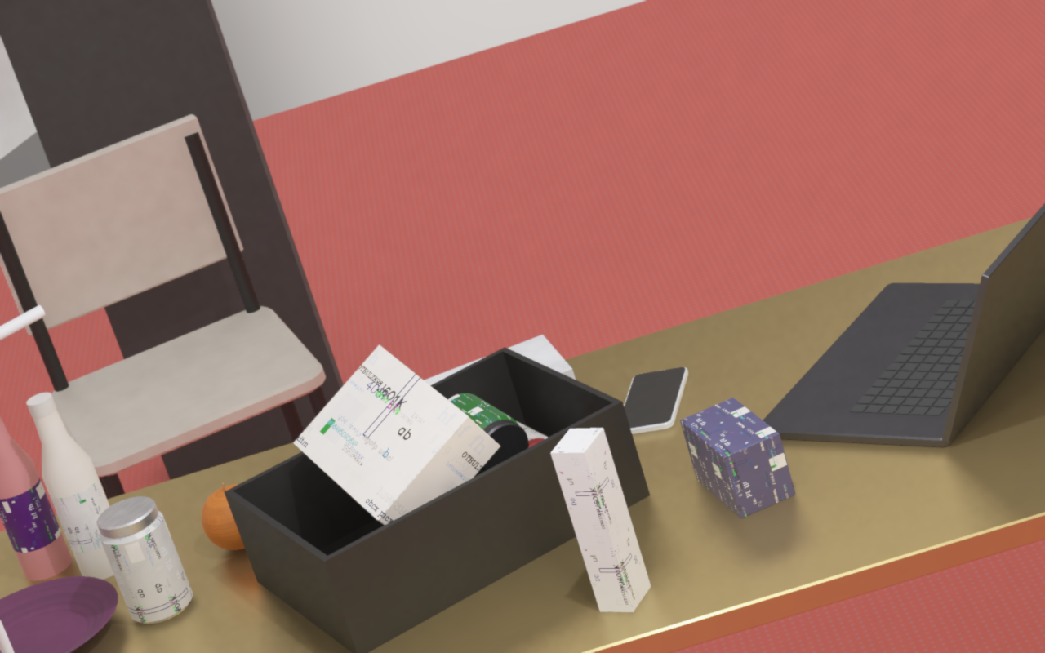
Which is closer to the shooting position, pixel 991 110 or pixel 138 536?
pixel 138 536

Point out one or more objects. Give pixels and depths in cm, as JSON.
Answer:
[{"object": "bottle", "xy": [71, 487], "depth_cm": 294.9}, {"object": "box", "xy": [738, 457], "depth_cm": 267.9}]

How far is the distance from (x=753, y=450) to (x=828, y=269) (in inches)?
104.86

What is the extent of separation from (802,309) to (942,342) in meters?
0.258

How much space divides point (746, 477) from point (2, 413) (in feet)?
11.440

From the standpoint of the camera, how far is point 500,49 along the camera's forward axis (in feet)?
23.975

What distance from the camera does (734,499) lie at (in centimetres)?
269.8

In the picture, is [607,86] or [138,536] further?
[607,86]

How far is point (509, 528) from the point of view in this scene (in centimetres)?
272.3

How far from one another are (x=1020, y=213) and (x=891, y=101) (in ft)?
2.806

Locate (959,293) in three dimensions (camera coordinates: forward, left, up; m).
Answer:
(3.020, -0.520, 0.039)

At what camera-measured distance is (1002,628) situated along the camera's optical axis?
3.926 m

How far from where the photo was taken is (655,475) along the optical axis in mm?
2846

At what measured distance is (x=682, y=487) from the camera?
2802 millimetres

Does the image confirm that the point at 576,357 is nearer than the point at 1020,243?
No

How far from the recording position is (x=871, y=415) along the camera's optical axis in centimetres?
280.6

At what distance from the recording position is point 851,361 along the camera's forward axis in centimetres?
293.8

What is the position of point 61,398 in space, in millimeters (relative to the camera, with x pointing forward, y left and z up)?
(4597, 835, -131)
